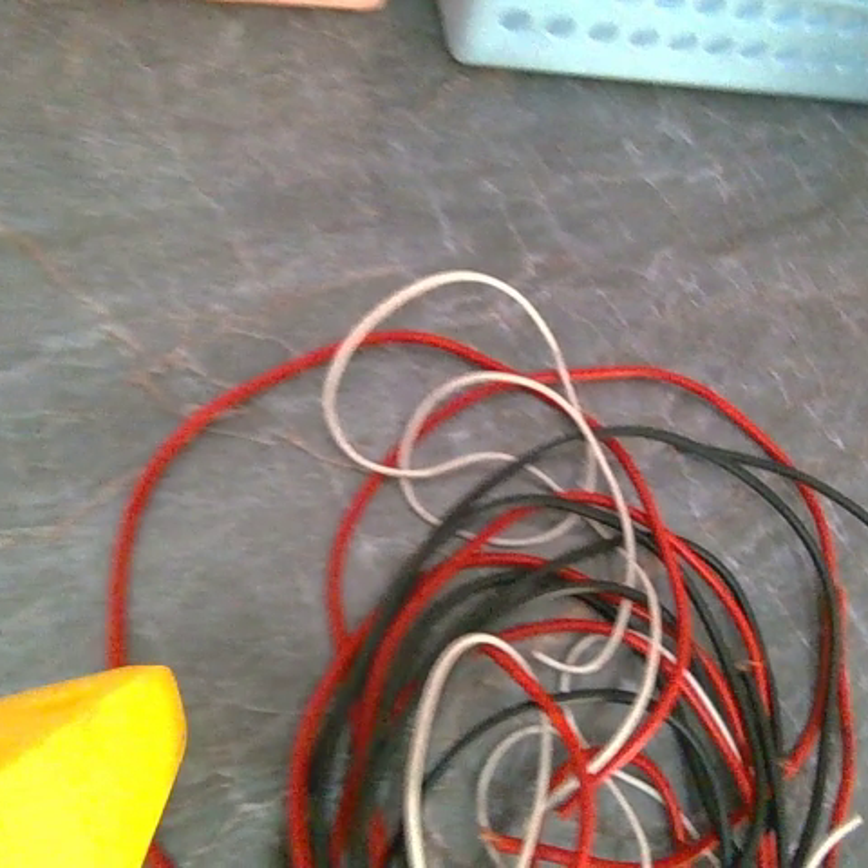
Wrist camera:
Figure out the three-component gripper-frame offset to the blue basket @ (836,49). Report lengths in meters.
0.108 m right, 0.086 m up, 0.214 m forward
